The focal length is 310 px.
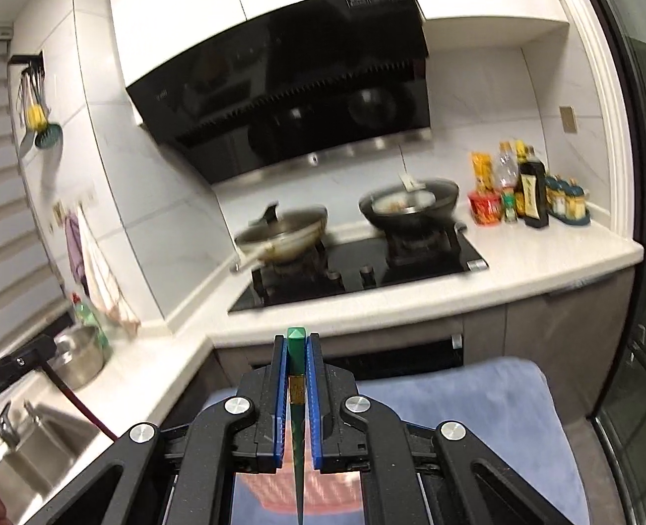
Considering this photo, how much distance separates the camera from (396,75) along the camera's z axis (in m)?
0.81

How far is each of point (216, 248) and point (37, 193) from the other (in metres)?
0.78

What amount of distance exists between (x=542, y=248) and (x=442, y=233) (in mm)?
329

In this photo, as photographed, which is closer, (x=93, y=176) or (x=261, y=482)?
(x=261, y=482)

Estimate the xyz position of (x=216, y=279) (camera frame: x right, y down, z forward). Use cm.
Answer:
(-40.9, 6.5, 113.6)

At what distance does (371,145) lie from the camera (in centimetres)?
105.7

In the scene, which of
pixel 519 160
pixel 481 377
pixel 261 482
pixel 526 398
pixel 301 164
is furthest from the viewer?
pixel 301 164

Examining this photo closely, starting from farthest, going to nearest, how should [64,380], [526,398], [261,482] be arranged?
[64,380] > [526,398] > [261,482]

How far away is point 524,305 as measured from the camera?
654 millimetres

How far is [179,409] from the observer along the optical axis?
0.62 meters

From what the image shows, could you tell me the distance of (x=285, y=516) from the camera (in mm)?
333

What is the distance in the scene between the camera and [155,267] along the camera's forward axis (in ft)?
2.73

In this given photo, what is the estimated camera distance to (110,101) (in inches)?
26.92

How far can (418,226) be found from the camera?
842 millimetres

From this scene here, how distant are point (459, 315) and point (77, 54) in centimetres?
130.3

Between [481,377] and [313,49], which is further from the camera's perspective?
[313,49]

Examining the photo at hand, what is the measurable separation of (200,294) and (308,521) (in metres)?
0.85

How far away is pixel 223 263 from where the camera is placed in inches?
48.30

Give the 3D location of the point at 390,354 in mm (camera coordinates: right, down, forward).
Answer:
(176, 235, 759)

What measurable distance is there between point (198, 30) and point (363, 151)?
0.71m

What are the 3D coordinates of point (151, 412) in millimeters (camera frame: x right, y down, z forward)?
(-362, 321, 525)

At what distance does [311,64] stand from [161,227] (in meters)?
0.68

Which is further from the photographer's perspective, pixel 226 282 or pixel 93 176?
pixel 226 282
